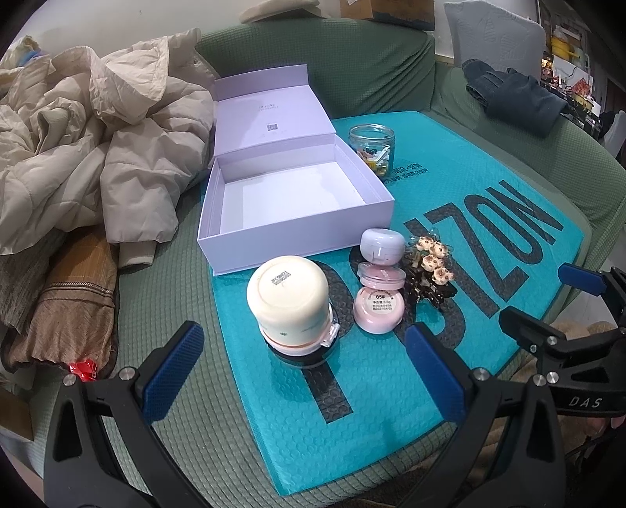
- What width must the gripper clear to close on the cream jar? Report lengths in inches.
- 1.9 in
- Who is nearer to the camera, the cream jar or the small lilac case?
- the cream jar
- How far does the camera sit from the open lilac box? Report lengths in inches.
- 13.9 in
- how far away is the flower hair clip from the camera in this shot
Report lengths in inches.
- 8.6 in
